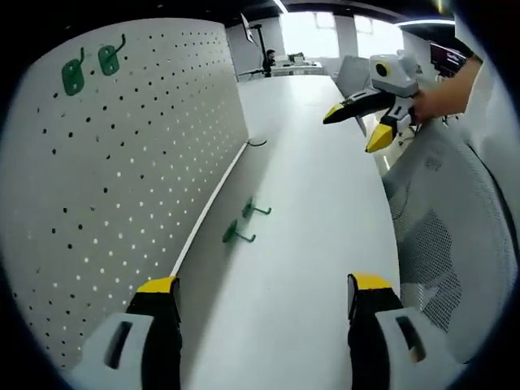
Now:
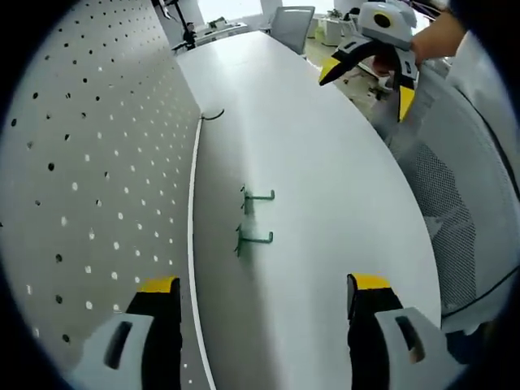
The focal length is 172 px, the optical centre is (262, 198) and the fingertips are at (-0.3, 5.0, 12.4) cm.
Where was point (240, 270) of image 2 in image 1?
[221, 251]
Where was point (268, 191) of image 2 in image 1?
[267, 207]
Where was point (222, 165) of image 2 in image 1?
[245, 181]
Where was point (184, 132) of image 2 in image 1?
[227, 149]
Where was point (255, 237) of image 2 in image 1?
[242, 234]
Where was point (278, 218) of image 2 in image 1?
[267, 228]
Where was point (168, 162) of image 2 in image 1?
[200, 172]
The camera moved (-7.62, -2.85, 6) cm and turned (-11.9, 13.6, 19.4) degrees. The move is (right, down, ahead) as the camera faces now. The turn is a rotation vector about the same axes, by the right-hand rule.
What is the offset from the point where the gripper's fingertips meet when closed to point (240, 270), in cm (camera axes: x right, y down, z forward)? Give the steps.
In image 1: (221, 251)
Lens distortion: small
With the camera's turn undone = (221, 251) rotated by (11.9, -13.6, -19.4) degrees = (194, 234)
Shift in x = 194 − 240 = -46 px
Pixels from centre = 194 − 262 = -68 px
Depth = (focal length × move right − pixels from centre × move ahead) / shift = (172 × (-7.62) − (-68) × 6) / (-46) = (-1310.64 − (-408)) / (-46) = -902.64 / (-46) = 19.6 cm
Right of the camera ≈ -2.7 cm
Down from the camera ≈ 8.7 cm
Offset = (right, down, depth) − fingertips = (-2.7, 8.7, 19.6) − (-0.3, 5.0, 12.4) = (-2.4, 3.7, 7.2) cm
Would the fingertips close on that exact spot? no
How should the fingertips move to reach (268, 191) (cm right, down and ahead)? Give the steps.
In image 1: (267, 207)
Lens distortion: small
With the camera's turn undone = (267, 207) rotated by (11.9, -13.6, -19.4) degrees = (223, 176)
Shift in x = 223 − 268 = -45 px
Pixels from centre = 223 − 262 = -39 px
Depth = (focal length × move right − pixels from centre × move ahead) / shift = (172 × (-7.62) − (-39) × 6) / (-45) = (-1310.64 − (-234)) / (-45) = -1076.64 / (-45) = 23.9 cm
Right of the camera = (x − centre x) × depth / focal length = (268 − 262) × 23.9 / 172 = 0.8 cm
Down from the camera = (y − centre y) × depth / focal length = (191 − 198) × 23.9 / 172 = -1.0 cm
Offset = (right, down, depth) − fingertips = (0.8, -1.0, 23.9) − (-0.3, 5.0, 12.4) = (1.1, -6.0, 11.5) cm
Would the fingertips close on that exact spot? no
